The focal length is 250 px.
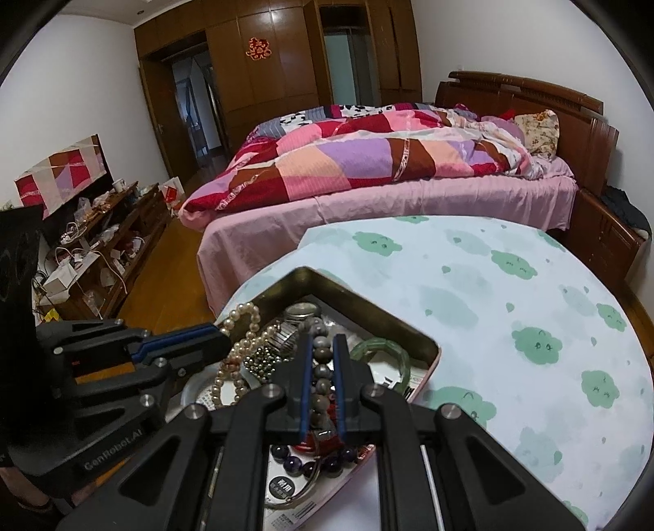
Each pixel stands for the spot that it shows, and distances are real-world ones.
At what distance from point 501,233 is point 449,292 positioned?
16.2 centimetres

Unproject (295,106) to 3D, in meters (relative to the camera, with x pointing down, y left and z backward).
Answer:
(-2.162, 0.296, -2.592)

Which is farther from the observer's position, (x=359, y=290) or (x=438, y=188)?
(x=438, y=188)

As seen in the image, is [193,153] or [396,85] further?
[193,153]

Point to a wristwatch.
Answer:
[303,311]

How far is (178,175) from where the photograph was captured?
2872 mm

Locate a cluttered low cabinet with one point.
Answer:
[102,237]

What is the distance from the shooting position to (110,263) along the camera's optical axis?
3.847ft

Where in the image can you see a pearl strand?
(255, 318)

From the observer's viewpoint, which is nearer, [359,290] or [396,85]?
[359,290]

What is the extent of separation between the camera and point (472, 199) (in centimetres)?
79.8

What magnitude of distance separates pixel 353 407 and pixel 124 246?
6.527 feet

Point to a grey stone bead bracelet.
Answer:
(321,368)

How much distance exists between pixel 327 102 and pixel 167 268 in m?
2.566

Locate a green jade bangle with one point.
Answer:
[384, 346]

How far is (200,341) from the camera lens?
0.129 meters

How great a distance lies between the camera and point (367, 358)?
209 mm

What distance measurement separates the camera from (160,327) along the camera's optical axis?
3.604 feet

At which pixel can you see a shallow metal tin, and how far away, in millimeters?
(368,304), 201 millimeters

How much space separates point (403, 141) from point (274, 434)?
1.032 m

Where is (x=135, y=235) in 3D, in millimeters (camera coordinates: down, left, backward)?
(-341, 1436, -1562)

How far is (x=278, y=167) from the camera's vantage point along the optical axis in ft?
2.673

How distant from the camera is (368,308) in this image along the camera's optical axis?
20.5cm
